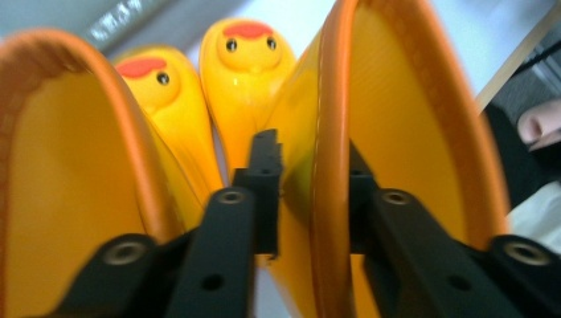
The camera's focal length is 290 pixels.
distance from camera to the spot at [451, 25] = 12.0 inches.
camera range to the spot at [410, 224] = 2.6 inches.
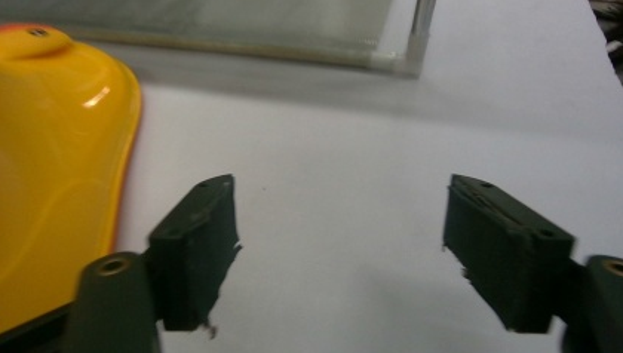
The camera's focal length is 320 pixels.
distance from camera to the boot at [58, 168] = 6.5 inches.
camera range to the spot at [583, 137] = 6.6 inches.
